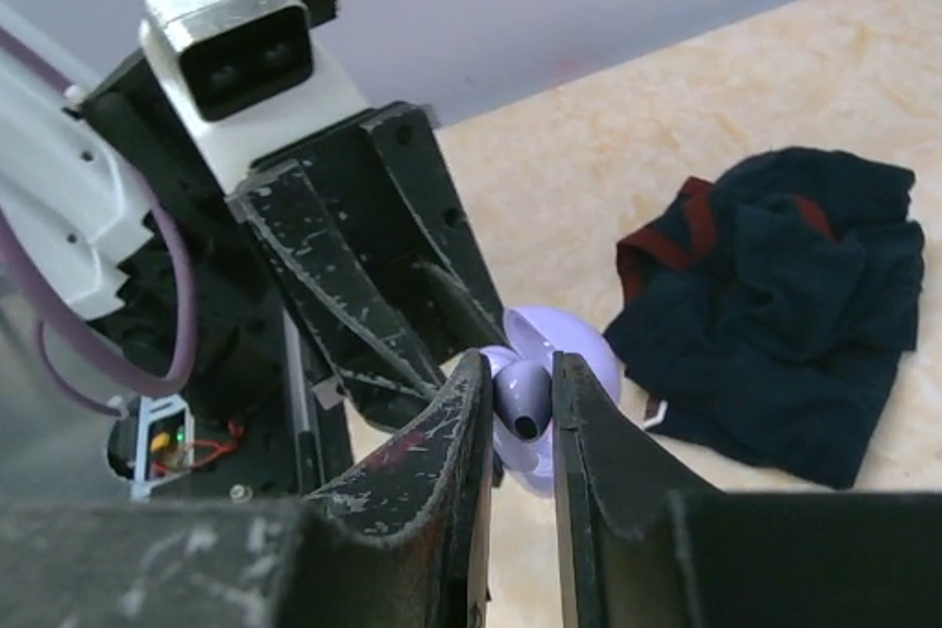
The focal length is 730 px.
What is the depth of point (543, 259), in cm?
58.1
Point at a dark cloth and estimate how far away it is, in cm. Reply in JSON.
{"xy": [769, 318], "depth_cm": 43.2}
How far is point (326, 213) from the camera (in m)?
0.232
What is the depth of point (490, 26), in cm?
74.3
